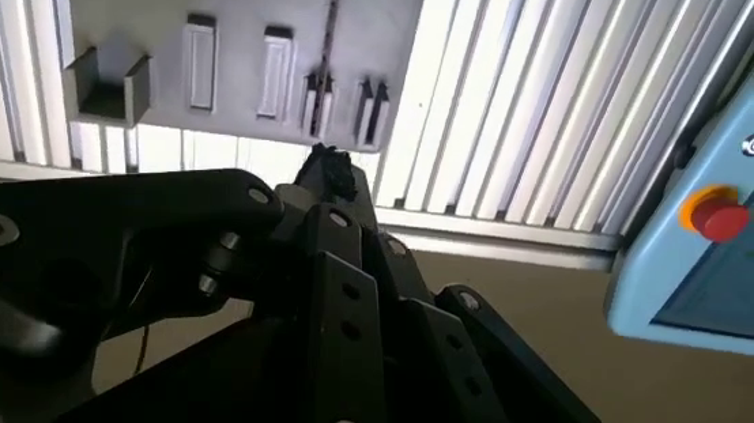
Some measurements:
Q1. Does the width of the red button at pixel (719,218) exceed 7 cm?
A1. No

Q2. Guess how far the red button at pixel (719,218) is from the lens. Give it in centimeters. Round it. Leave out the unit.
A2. 34

